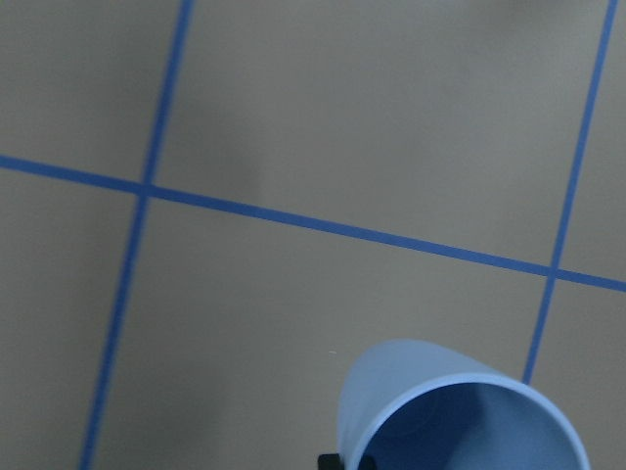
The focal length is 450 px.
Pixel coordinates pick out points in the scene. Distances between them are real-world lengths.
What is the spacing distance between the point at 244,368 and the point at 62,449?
16.7cm

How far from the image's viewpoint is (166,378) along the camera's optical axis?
1.308 feet

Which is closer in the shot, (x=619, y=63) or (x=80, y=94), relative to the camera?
(x=80, y=94)

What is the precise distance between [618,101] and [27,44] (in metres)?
0.542

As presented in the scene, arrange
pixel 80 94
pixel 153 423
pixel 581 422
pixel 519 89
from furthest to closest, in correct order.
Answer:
pixel 581 422
pixel 519 89
pixel 153 423
pixel 80 94

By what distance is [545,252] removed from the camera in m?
0.455

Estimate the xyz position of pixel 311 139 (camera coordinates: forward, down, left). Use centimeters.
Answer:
(40.3, -8.7, 0.2)

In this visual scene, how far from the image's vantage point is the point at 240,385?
0.411 m

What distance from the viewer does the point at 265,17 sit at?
1.270 feet

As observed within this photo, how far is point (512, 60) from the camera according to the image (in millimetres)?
431

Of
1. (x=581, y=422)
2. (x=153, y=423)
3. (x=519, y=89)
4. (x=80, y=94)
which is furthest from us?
(x=581, y=422)

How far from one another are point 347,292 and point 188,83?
9.01 inches

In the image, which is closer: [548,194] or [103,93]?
[103,93]

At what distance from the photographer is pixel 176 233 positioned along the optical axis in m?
0.390

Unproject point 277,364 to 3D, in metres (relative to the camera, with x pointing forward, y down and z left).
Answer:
(0.415, 0.116, 0.033)

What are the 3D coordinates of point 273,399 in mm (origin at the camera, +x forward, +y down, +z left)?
(418, 149, 37)

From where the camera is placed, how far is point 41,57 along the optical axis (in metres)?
0.359

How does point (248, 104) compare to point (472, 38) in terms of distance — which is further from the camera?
point (472, 38)

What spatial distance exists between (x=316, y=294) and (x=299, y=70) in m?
0.199

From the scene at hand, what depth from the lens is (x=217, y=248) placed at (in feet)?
1.302

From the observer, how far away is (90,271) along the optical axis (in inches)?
14.96

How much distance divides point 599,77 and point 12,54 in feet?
1.736

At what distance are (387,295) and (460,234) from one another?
9.1 centimetres
